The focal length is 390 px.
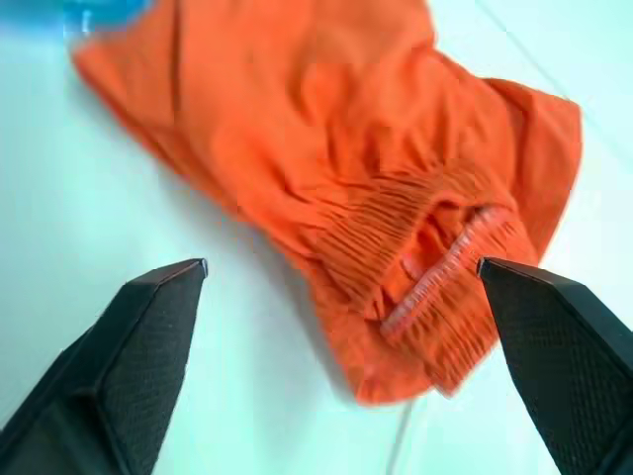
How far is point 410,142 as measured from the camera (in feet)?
0.547

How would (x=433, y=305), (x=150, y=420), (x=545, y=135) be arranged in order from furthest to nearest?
(x=545, y=135)
(x=433, y=305)
(x=150, y=420)

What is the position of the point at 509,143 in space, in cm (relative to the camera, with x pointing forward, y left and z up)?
(20.6, -10.6, 5.0)

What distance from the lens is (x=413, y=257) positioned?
0.149 m

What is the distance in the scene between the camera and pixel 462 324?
14.0 cm

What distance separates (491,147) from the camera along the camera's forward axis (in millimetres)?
195

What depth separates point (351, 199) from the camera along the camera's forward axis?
6.11 inches

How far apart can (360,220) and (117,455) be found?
0.108m

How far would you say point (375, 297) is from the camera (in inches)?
5.68

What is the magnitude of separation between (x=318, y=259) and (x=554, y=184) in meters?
0.148

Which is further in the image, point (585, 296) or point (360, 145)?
point (360, 145)

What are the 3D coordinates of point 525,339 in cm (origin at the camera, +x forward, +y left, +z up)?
(8.3, -4.6, -2.2)

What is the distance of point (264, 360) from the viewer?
178 millimetres

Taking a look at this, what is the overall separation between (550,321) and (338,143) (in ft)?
0.374

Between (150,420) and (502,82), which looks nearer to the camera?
(150,420)

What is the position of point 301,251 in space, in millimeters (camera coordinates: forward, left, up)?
(153, 4, -5)

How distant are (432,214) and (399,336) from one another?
49 mm

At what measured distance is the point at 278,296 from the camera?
0.187 meters

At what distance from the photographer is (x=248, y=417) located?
16.8 cm

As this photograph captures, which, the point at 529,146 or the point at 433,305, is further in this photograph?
the point at 529,146

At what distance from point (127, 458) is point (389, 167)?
5.23 inches

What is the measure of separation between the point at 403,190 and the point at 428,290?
0.130 feet

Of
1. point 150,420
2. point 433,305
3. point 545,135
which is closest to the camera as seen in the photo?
point 150,420
